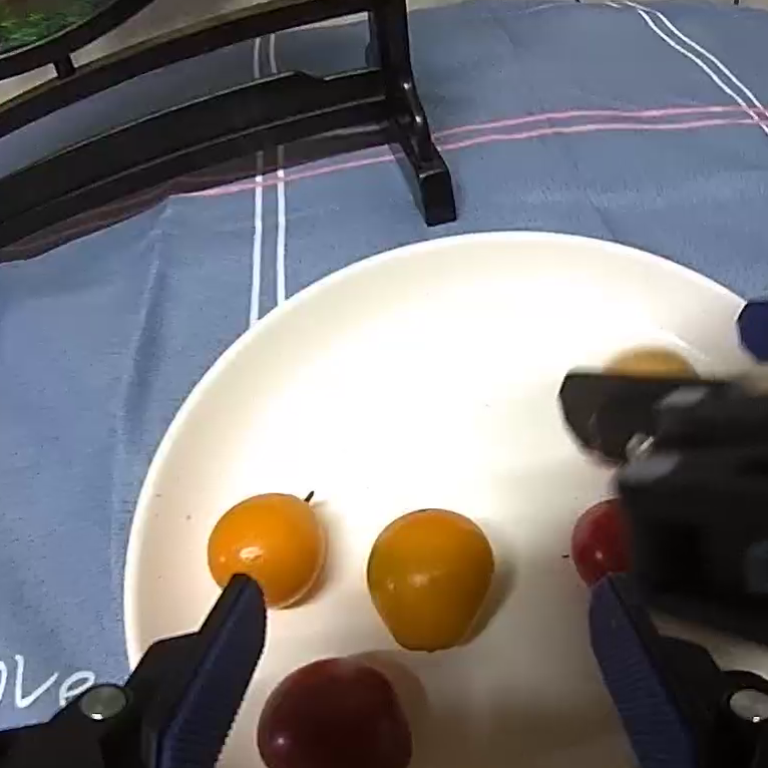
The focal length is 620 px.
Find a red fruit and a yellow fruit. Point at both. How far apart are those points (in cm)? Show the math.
Red fruit: pixel (333, 730), depth ~ 14.0 cm
Yellow fruit: pixel (427, 571), depth ~ 16.6 cm
Offset in the image plane ~ 4.3 cm
Depth offset = 16.6 - 14.0 = 2.6 cm
Straight-line distance = sqrt(offset in the image plane**2 + depth offset**2) = sqrt(4.3**2 + 2.6**2) = 5.0 cm
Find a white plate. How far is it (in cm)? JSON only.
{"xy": [400, 386], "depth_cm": 23.5}
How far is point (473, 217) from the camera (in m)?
0.300
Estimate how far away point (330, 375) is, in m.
0.233
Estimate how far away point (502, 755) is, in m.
0.166
